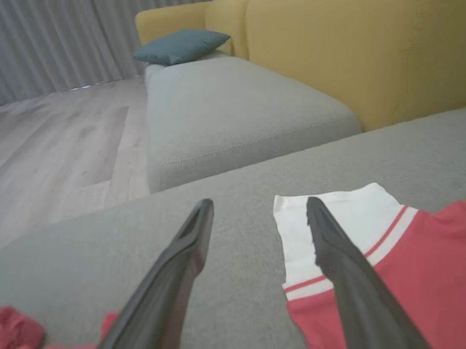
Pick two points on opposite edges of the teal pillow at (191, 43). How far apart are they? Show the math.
Actual size ≈ 61.2 cm
Edges: (135, 58), (227, 35)
Apparent size = √((227 - 135)² + (58 - 35)²) = 95 px
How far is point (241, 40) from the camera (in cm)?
143.5
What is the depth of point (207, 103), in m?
0.676
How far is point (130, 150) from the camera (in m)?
1.321
